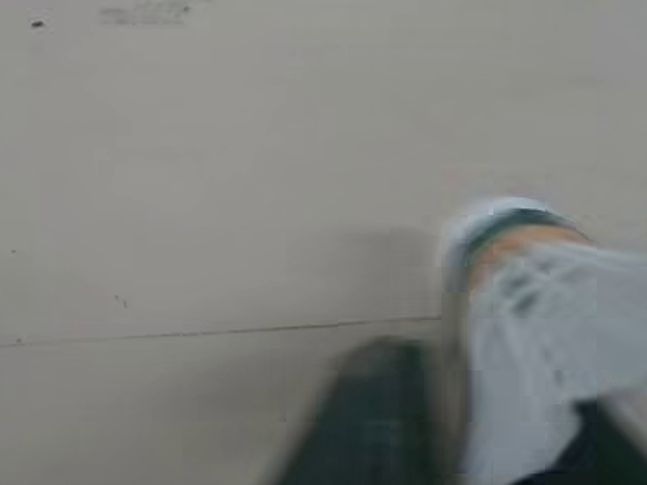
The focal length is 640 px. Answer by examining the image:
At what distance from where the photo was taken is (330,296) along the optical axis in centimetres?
13.2

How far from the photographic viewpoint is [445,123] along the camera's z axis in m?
0.182

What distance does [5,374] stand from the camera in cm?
11.8

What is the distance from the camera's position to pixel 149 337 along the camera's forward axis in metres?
0.124

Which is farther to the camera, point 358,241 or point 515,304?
point 358,241

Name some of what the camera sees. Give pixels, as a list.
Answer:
- white shuttlecock [552,325]

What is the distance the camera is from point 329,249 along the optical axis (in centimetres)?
14.6

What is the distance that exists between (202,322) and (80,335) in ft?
0.074

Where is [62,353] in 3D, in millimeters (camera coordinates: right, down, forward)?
(-48, 21, 121)

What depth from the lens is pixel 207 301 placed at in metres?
0.131

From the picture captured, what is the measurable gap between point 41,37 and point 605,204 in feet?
0.625

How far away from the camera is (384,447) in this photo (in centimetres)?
6.2

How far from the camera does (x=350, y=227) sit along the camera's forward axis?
0.503 feet

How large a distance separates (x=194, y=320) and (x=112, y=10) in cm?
16.9

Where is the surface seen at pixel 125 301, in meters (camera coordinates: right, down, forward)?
(-0.039, 0.012, 0.131)
